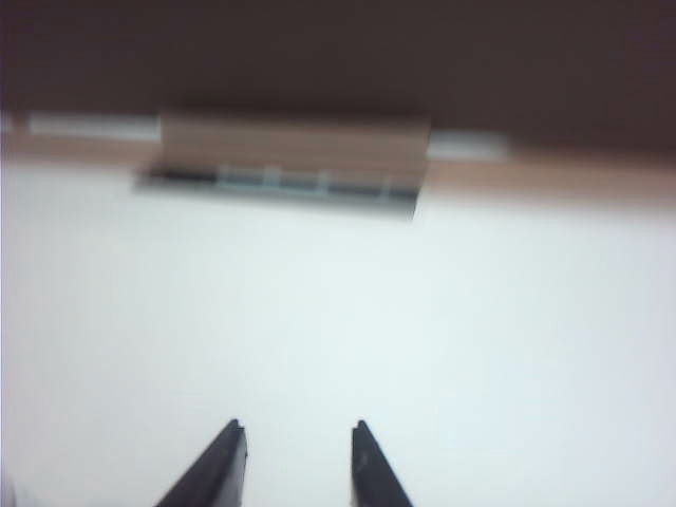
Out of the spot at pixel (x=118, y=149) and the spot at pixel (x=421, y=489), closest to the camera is the spot at pixel (x=421, y=489).
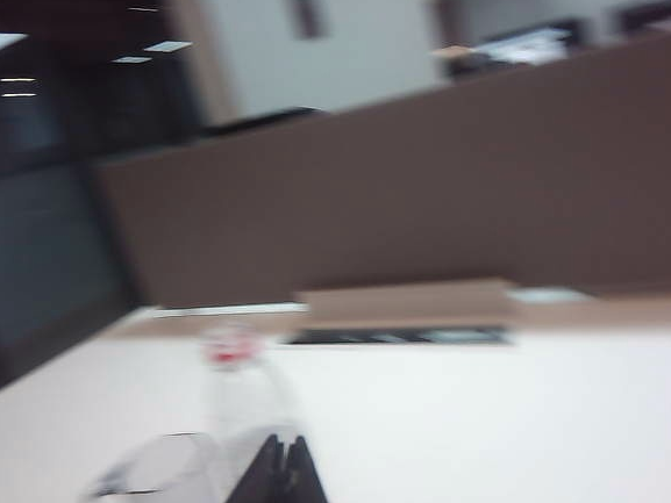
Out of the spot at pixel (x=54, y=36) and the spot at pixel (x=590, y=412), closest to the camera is the spot at pixel (x=590, y=412).
